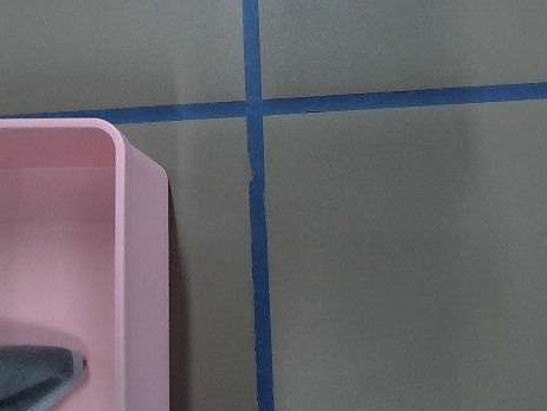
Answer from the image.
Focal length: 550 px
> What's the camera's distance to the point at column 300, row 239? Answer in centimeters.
About 33.7 cm
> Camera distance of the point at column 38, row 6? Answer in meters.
About 0.352 m
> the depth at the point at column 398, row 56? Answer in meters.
About 0.334 m
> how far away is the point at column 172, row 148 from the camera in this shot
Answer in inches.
About 13.5 in
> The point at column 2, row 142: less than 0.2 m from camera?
No
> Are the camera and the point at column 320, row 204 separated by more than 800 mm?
No
